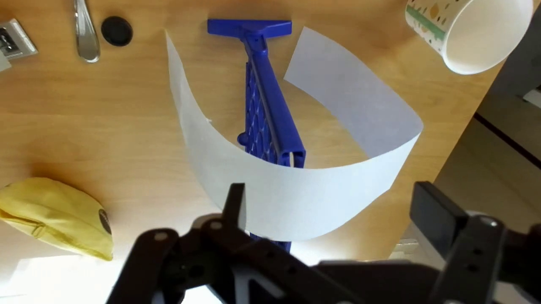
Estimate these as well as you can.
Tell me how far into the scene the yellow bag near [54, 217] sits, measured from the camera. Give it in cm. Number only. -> 43.6
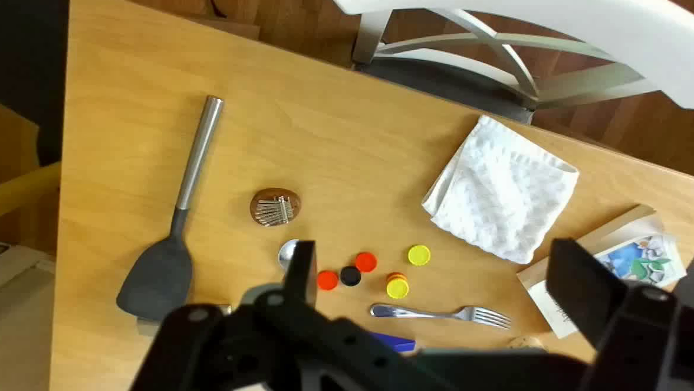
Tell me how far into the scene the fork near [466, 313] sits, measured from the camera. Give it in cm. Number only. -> 65.2
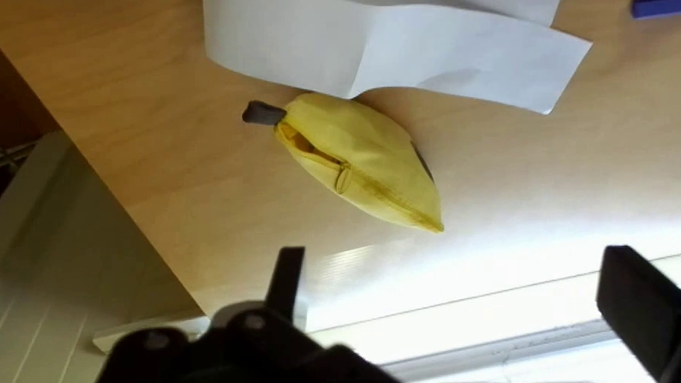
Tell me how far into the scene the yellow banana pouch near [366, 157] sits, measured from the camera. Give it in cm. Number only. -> 45.3
